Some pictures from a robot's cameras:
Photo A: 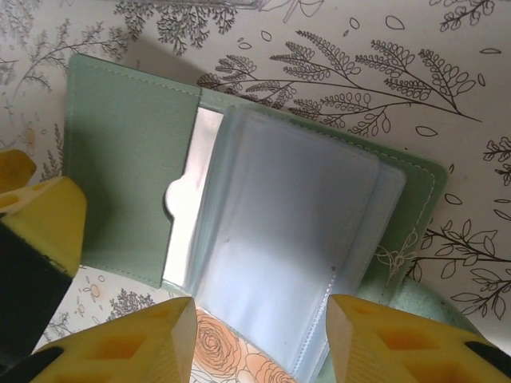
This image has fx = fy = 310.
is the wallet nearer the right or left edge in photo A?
Left
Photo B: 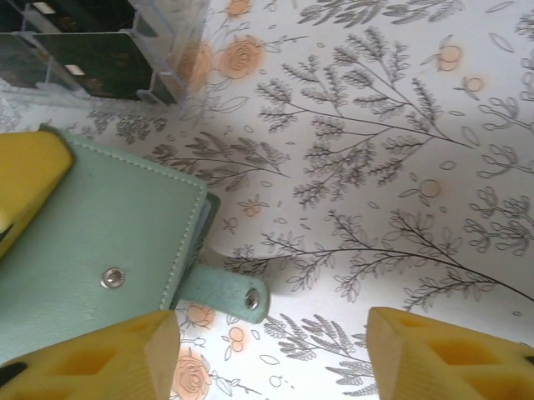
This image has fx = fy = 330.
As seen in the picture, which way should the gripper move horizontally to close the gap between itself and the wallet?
Left
